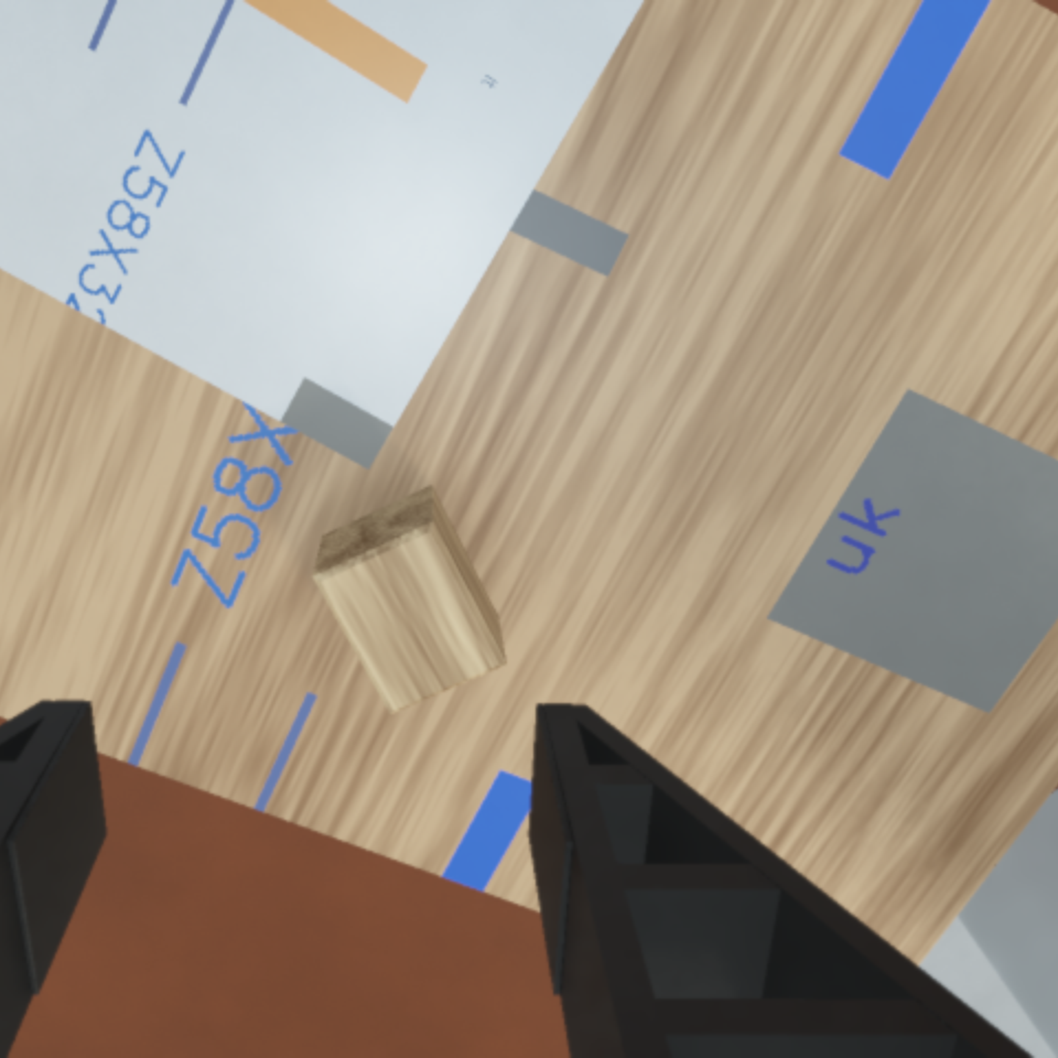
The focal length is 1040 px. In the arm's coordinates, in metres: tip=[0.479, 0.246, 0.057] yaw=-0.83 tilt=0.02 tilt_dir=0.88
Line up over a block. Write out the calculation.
Block: pixel (408, 600)
Going straight down, the gripper lands at: (370, 431)
Error right in the image ≈ 0.009 m
Error up in the image ≈ -0.031 m
Image right, in the arm's axes = (cos(yaw), sin(yaw)) = (cos(-0.83), sin(-0.83)) = (0.675, -0.738)
Image up, in the arm's axes = (-sin(yaw), cos(yaw)) = (0.738, 0.675)
Move = error right * image right + error up * image up = 0.009 * (0.675, -0.738) + (-0.031) * (0.738, 0.675) = (-0.017, -0.028) m
Goal = tip + move = (0.479, 0.246) + (-0.017, -0.028) = (0.462, 0.218) m
Distance to move = sqrt((-0.017)^2 + (-0.028)^2) = 0.033 m
Lined up before the move (within 0.02 m)? 0.033 >= 0.02, so no
